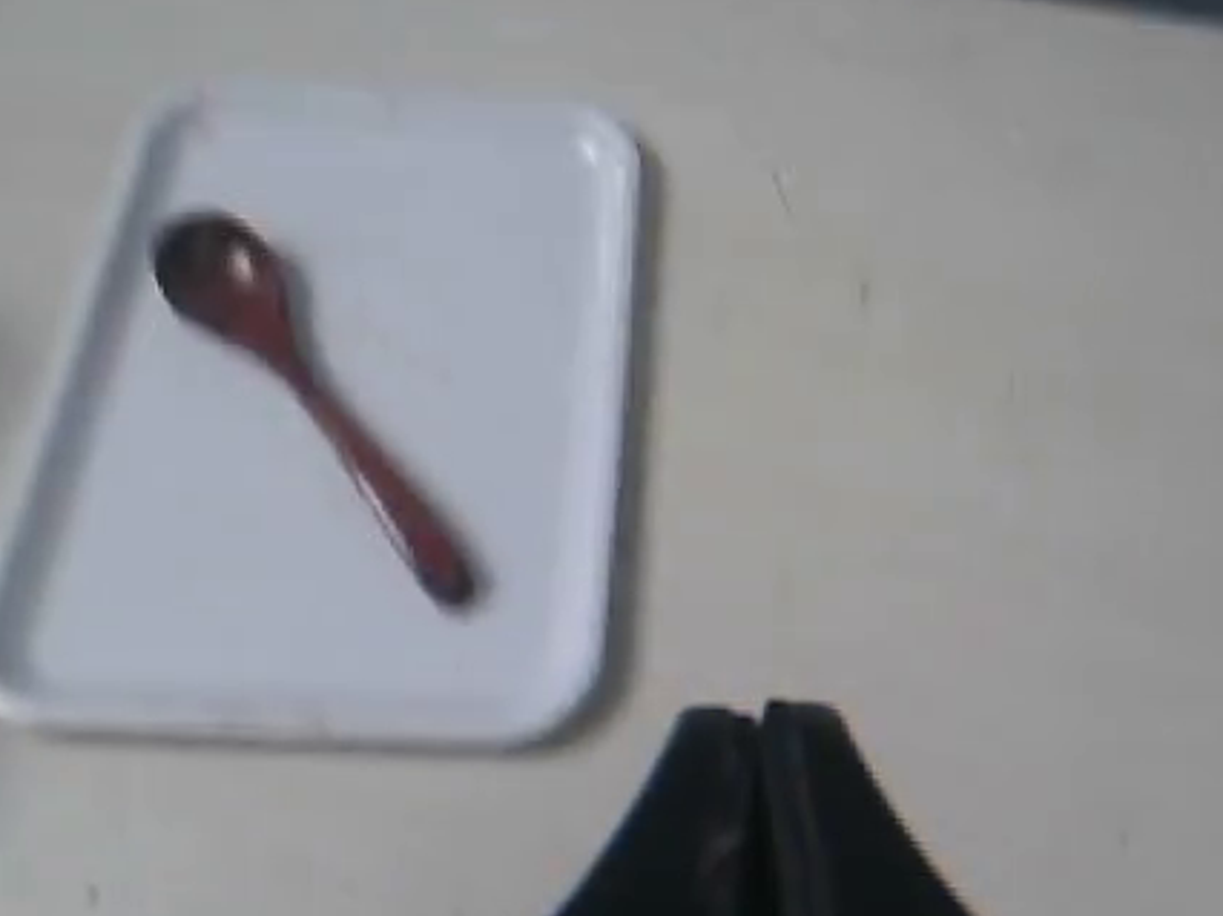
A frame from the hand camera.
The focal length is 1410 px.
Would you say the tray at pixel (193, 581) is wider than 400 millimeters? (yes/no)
no

